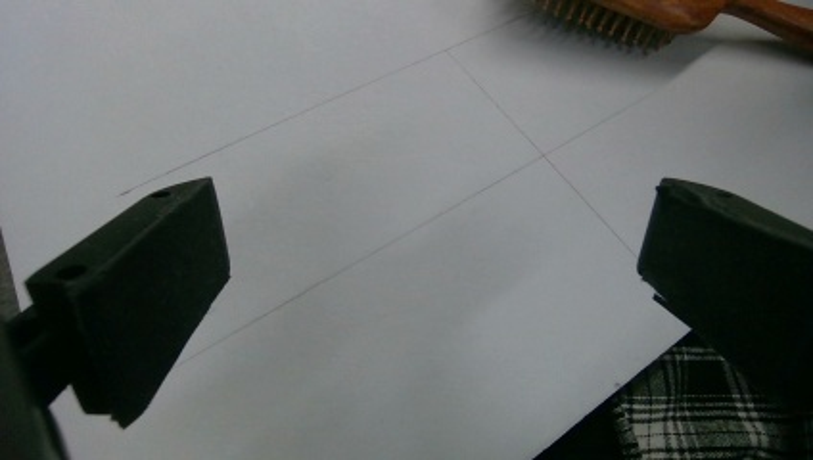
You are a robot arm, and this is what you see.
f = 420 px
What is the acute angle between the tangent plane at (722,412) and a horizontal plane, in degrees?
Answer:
12
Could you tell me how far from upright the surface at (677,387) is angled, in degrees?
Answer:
76
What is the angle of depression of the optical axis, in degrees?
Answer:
64
